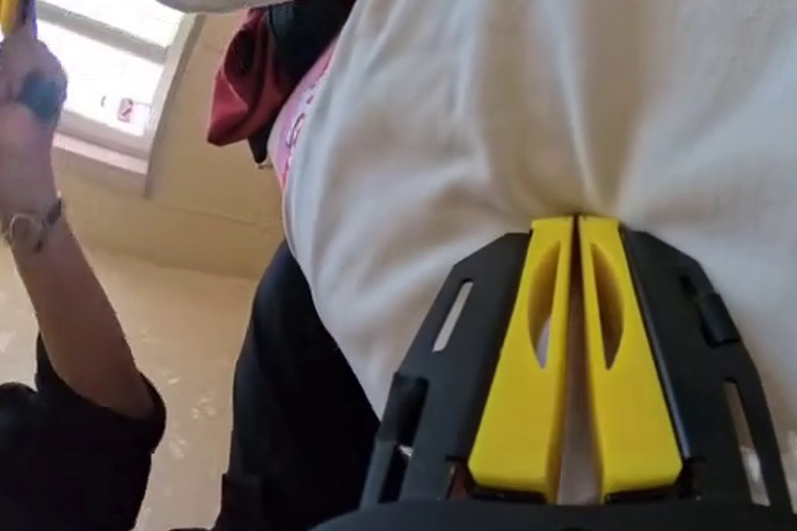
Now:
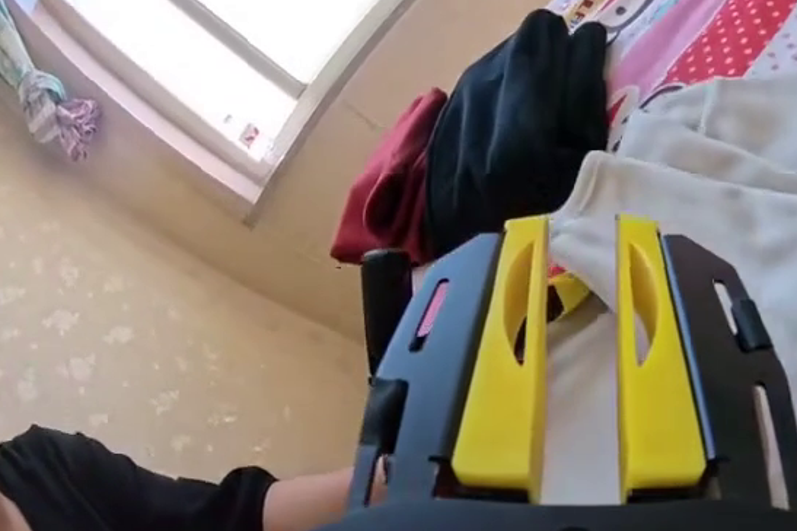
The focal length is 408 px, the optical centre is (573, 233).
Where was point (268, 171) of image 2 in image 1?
[150, 138]
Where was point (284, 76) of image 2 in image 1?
[147, 45]
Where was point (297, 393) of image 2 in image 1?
[233, 345]
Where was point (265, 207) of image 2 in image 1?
[157, 175]
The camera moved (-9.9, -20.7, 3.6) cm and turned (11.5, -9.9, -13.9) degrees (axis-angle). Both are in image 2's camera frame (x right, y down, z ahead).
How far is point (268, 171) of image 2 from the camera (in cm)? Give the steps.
In image 1: (150, 138)
Lens distortion: too large to triangulate
Estimated depth ≈ 120.3 cm
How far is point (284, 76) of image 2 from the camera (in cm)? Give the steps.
In image 1: (147, 45)
Lens distortion: too large to triangulate
Estimated depth ≈ 119.4 cm
